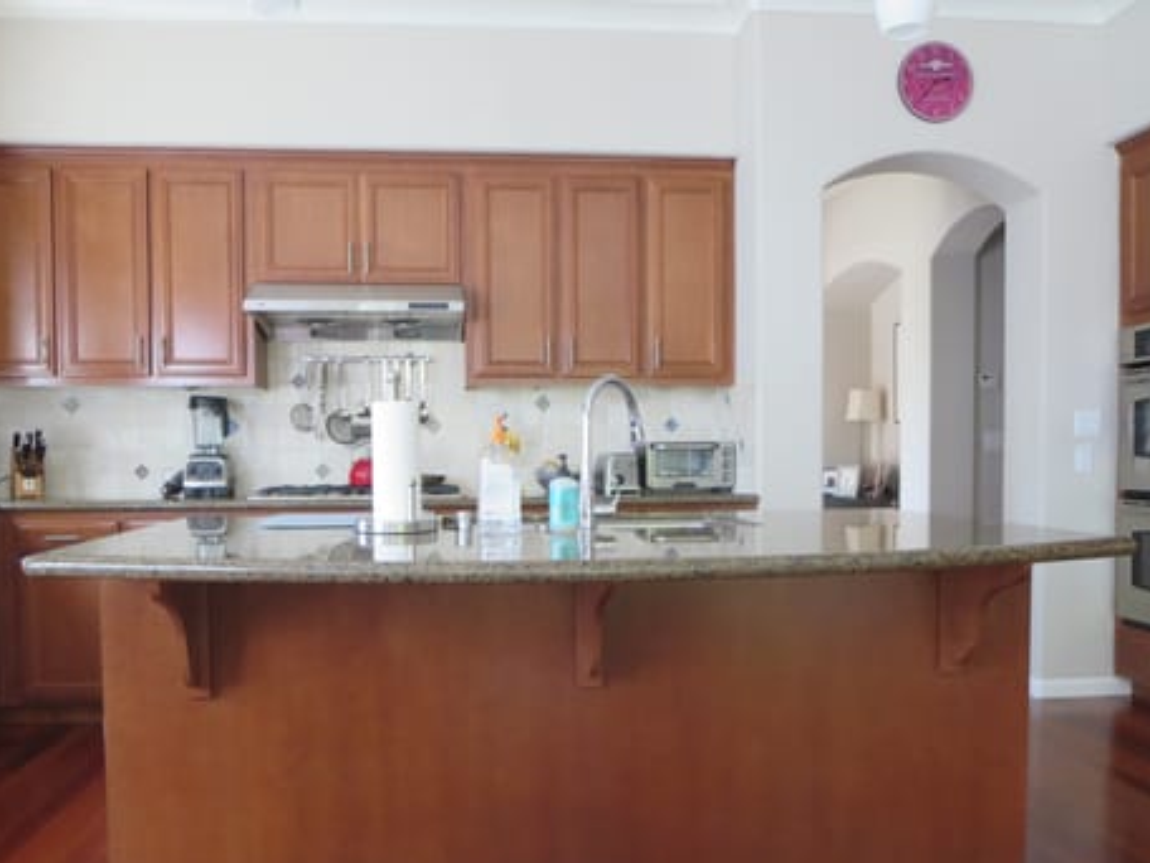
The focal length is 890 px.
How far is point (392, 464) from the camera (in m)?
1.813
